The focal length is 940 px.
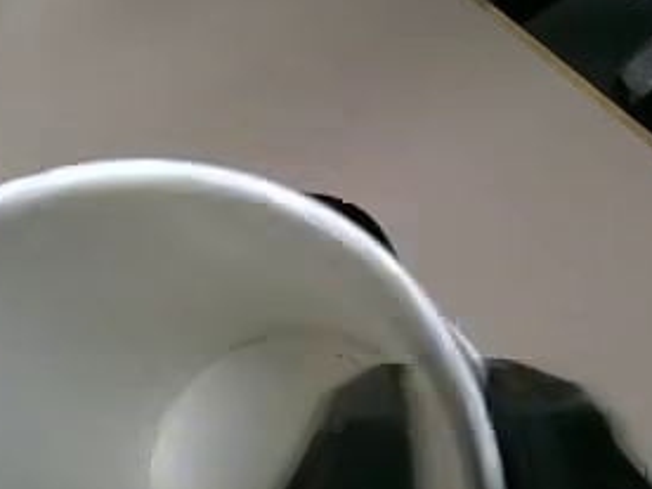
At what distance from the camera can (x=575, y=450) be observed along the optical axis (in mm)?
71

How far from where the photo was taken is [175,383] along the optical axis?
137 mm

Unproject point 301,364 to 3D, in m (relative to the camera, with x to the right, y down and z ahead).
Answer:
(-0.004, 0.017, 0.132)

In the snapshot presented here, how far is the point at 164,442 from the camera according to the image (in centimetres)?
13.7

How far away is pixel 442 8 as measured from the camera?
32.4 cm

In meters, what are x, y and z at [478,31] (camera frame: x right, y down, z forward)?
(0.051, -0.071, 0.316)

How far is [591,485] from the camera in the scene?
6.8 cm

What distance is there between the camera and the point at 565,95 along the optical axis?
0.30 metres

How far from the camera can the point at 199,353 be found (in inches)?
5.26

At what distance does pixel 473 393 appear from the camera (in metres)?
0.08

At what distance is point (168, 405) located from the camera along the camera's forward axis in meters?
0.14

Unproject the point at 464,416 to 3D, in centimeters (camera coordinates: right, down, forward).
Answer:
(1.1, 1.4, 7.6)
